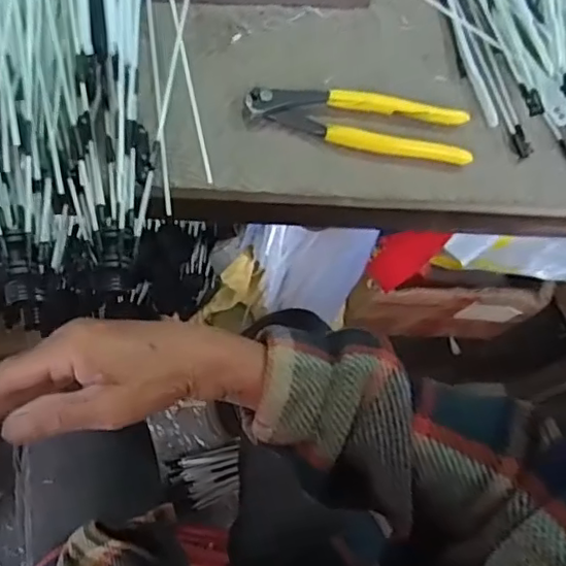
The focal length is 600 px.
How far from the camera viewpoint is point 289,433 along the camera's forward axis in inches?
13.02

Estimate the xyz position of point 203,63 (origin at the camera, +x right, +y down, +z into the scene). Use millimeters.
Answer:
(-64, -169, 467)

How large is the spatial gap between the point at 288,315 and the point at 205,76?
267 millimetres

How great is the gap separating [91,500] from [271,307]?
519mm

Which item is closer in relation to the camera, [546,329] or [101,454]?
[101,454]

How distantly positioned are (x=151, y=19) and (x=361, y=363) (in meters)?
0.29

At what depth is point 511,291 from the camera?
123.4 cm

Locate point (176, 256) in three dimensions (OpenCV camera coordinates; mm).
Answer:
(-145, -35, 792)

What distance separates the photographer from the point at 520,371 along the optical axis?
150.9cm

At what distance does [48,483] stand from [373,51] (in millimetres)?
472

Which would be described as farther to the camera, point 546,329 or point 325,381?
point 546,329

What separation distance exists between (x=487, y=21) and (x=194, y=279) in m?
0.54

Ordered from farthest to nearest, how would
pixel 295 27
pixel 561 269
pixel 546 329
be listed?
pixel 546 329 → pixel 561 269 → pixel 295 27

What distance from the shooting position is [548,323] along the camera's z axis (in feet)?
4.80

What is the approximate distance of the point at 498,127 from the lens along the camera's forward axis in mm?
509

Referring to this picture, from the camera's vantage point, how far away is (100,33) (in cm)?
37.5

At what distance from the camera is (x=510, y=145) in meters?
0.51

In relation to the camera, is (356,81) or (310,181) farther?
(356,81)

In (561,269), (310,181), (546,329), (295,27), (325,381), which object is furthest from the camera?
(546,329)

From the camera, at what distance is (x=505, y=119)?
0.52m

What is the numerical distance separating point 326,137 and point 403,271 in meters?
0.60

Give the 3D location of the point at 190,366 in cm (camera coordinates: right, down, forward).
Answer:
(-5.1, 4.4, 31.4)

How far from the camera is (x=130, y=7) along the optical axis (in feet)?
1.31
